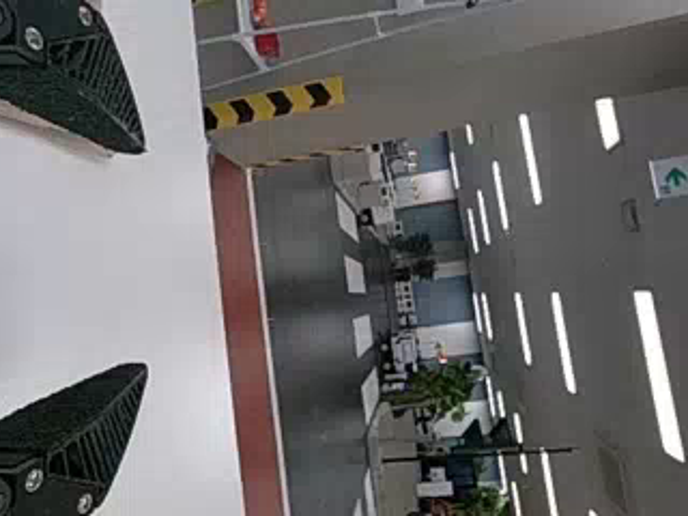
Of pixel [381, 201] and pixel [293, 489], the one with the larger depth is pixel [381, 201].
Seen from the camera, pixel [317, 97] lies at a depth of 2.17 m.
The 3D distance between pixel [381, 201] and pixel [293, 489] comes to 6.62 m.
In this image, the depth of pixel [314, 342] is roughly 4.40 m.
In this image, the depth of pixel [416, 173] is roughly 10.46 m.
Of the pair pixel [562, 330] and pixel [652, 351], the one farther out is pixel [562, 330].
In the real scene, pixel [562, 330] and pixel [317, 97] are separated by 5.06 m, point to point.
